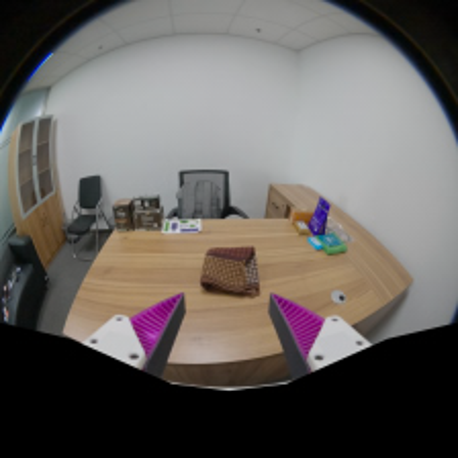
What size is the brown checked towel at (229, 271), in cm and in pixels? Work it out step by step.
Actual span ≈ 17.7 cm
Opposite edges: (203, 271), (256, 271)
Span in pixels = 256 - 203 = 53 px
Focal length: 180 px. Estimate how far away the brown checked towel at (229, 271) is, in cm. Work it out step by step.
Depth = focal length × actual span / span in pixels = 180 × 17.7 / 53 = 60.1 cm
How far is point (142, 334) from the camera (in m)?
0.085
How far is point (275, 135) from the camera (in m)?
1.818
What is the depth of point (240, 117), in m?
1.660
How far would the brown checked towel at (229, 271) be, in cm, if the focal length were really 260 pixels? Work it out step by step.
Depth = focal length × actual span / span in pixels = 260 × 17.7 / 53 = 86.8 cm
